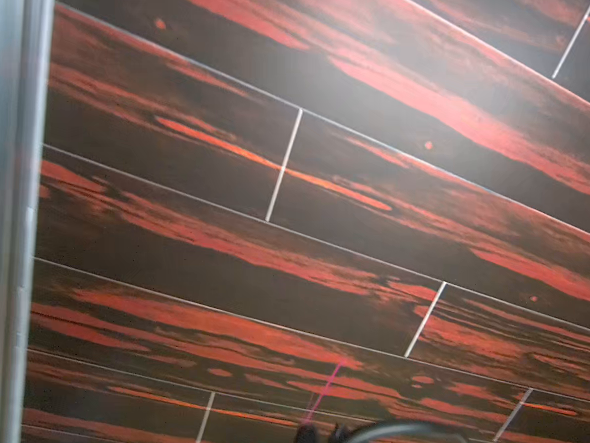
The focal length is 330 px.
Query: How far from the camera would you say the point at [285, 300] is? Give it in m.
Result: That's 0.389 m.
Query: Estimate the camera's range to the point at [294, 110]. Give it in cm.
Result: Close to 33.0 cm.
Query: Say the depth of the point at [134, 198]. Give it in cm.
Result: 34.9 cm.
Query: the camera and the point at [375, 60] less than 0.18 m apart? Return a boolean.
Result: False
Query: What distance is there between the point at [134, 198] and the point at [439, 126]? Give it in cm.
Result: Looks like 31.4 cm.
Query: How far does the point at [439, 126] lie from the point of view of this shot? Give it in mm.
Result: The camera is 339 mm from the point at [439, 126].
